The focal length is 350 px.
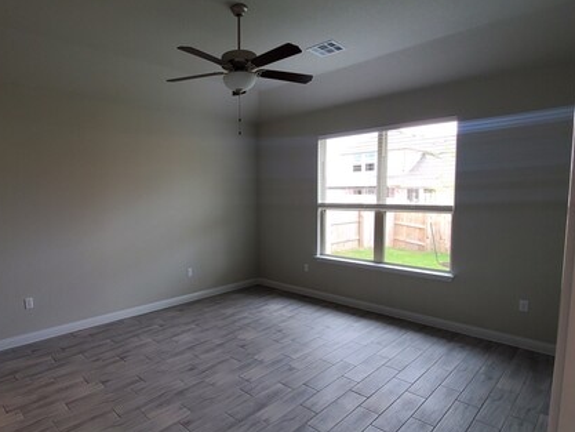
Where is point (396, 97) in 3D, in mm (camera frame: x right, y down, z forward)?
(1239, -1410, 4569)

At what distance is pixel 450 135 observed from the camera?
4.31 m

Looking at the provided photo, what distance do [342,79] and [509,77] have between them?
162 centimetres

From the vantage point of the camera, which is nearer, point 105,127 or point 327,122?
point 105,127

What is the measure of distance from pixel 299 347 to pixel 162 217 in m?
2.52

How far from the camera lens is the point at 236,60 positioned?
263cm

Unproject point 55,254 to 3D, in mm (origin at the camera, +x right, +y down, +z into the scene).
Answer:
(-2657, 444, 3552)

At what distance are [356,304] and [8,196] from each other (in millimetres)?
4440

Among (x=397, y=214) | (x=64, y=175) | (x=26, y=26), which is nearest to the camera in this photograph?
(x=26, y=26)

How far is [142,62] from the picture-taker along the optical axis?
11.8 ft

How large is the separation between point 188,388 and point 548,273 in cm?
354

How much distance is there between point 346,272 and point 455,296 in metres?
1.34

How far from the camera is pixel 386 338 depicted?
12.9 ft

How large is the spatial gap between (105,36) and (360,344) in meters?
3.87

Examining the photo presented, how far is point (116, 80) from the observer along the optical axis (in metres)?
3.71

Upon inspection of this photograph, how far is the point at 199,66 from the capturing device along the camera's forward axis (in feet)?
12.7

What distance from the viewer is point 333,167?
5.34 m

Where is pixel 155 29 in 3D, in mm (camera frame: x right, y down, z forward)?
(-1170, -1599, 2931)

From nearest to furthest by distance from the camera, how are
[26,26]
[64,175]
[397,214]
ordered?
[26,26] → [64,175] → [397,214]

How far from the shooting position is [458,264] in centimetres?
426

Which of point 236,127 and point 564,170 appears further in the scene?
point 236,127

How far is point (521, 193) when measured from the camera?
12.8ft

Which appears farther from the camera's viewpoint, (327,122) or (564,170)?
(327,122)
